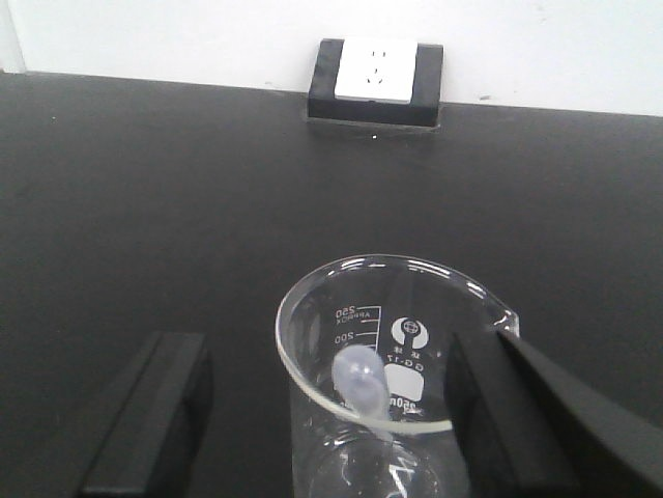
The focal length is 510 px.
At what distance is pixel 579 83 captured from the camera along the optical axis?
0.61 meters

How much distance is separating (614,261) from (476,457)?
0.33 m

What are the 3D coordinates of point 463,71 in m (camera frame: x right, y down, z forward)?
(0.161, -0.195, 0.621)

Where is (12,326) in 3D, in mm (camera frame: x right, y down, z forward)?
(-185, 55, 300)

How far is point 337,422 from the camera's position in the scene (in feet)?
0.46

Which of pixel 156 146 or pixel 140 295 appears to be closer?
pixel 140 295

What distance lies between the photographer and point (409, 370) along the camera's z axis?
216 millimetres

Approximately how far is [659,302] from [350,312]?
0.24 metres

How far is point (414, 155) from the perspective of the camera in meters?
0.51

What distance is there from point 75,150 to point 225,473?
399 mm

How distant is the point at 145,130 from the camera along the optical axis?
1.822 feet

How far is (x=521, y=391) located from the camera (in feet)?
0.30

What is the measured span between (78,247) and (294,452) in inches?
10.21

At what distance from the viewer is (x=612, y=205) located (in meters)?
0.43

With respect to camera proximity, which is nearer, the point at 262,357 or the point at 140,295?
the point at 262,357

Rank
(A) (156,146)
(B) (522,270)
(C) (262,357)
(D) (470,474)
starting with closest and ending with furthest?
(D) (470,474) → (C) (262,357) → (B) (522,270) → (A) (156,146)

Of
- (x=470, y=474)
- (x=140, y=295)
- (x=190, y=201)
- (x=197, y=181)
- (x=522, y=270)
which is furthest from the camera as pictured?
(x=197, y=181)

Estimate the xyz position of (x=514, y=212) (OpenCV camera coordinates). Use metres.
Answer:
(0.151, -0.017, 0.421)

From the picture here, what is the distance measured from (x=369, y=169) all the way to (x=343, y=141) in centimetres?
6.8

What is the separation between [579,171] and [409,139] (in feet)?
0.55

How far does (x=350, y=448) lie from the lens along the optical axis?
0.14m

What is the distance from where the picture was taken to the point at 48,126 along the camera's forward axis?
22.12 inches

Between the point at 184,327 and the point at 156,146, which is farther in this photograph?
the point at 156,146
